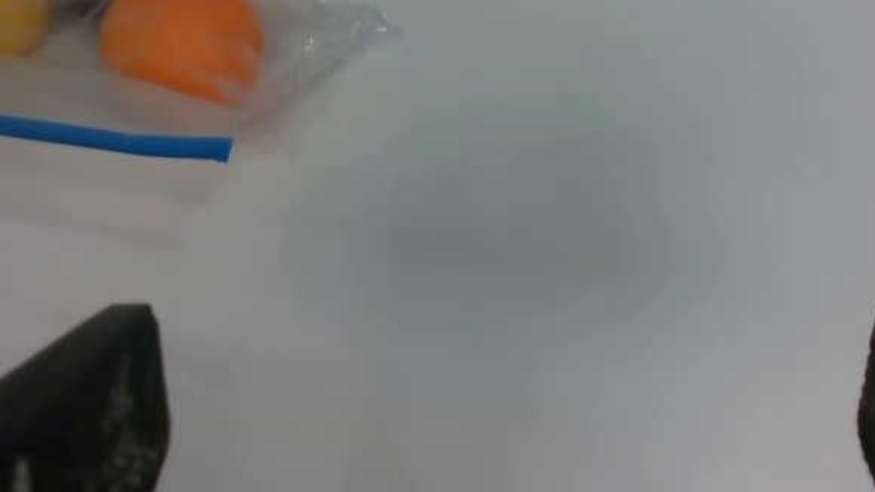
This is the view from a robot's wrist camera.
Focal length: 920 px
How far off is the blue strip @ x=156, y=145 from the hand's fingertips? 30.3 cm
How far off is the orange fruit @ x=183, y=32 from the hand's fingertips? 37.0 cm
